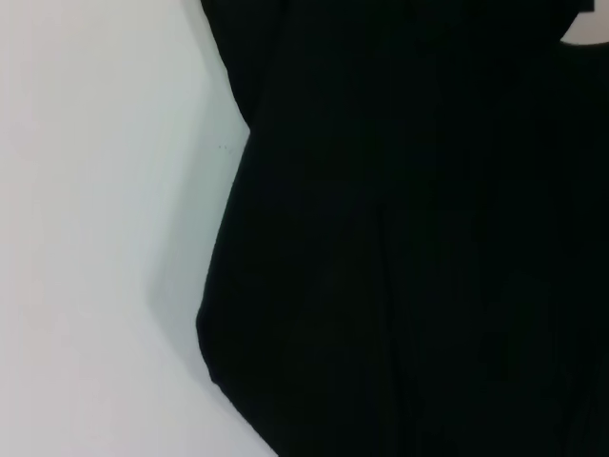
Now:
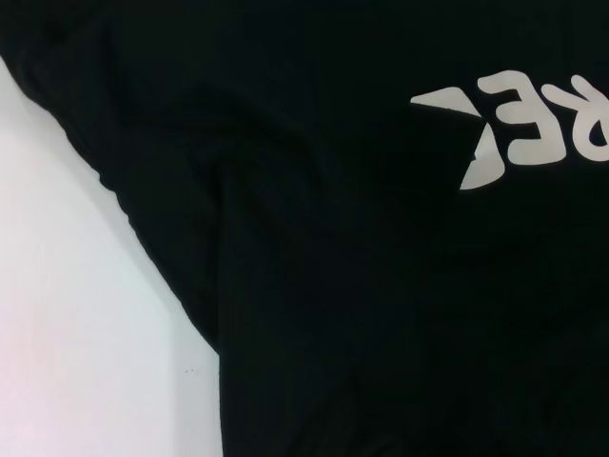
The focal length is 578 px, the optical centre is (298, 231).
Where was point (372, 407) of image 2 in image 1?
[405, 236]
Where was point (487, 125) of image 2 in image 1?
out of view
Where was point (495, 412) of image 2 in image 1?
[531, 278]
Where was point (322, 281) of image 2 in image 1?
[387, 90]
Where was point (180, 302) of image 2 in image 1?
[226, 72]
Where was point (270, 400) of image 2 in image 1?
[301, 198]
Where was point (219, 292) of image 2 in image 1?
[272, 69]
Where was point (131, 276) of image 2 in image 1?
[178, 28]
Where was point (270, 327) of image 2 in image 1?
[319, 123]
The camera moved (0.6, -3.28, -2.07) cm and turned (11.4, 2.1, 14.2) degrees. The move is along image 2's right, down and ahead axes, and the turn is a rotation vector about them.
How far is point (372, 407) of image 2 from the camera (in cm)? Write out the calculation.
In image 1: (405, 236)
Lens distortion: small
Without the rotation = (405, 236) rotated by (-11.4, -2.1, -14.2) degrees = (397, 327)
Disparity in y = 327 - 407 = -80 px
Pixels from centre = 327 - 231 = 96 px
Depth = (focal length * move down - pixels from centre * move ahead) / disparity = (578 * (-3.28) - 96 * (-2.07)) / (-80) = (-1895.84 - (-198.72)) / (-80) = -1697.12 / (-80) = 21.2 cm
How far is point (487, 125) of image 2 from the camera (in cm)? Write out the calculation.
In image 1: out of view, so can't triangulate
Depth ≈ 28.3 cm
